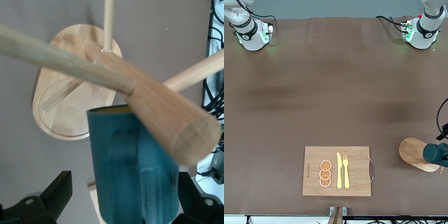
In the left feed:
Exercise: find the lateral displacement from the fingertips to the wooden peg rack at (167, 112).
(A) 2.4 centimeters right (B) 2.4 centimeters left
A
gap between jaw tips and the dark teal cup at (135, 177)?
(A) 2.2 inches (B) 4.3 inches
A
